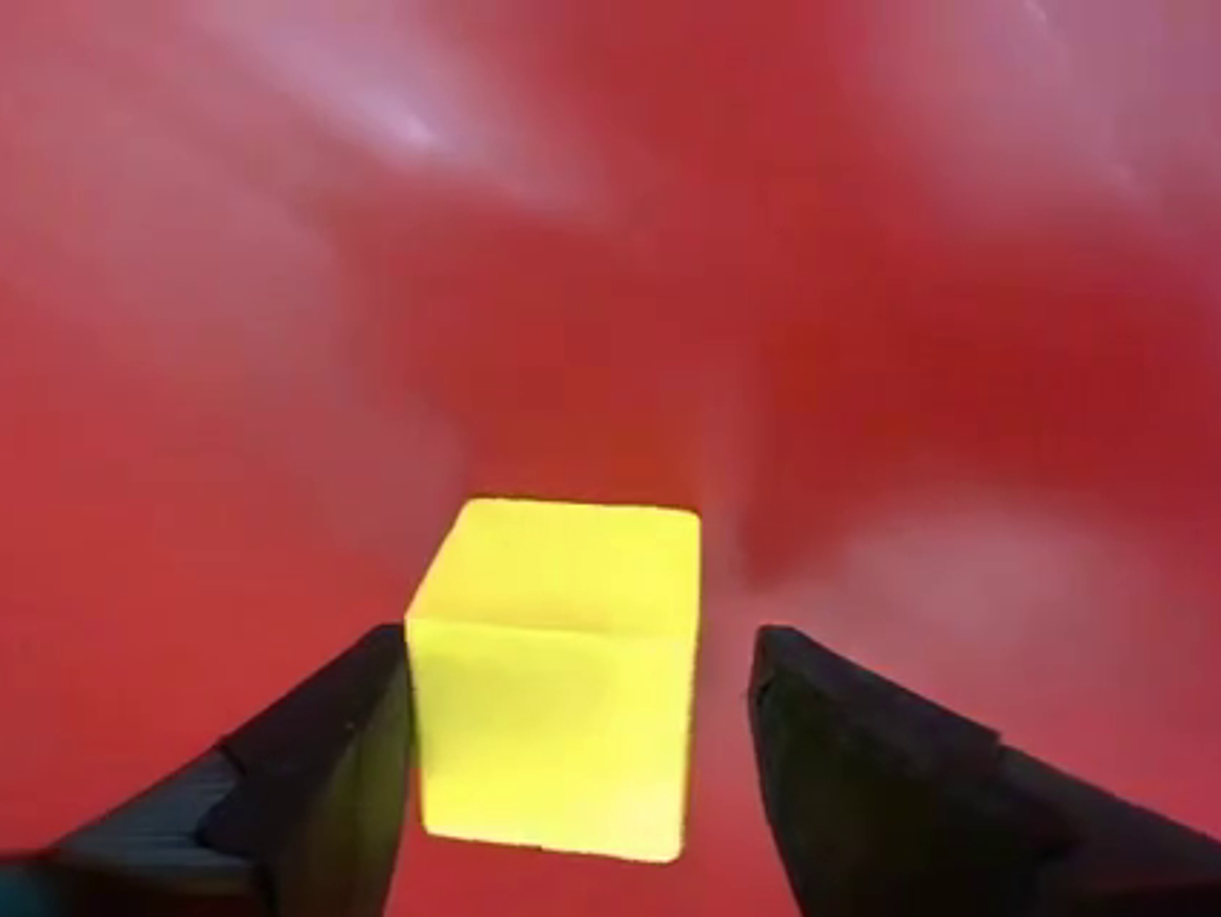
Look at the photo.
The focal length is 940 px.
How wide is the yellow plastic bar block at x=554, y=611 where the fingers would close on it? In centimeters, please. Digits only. 2.9
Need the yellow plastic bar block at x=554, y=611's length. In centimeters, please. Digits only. 4.1
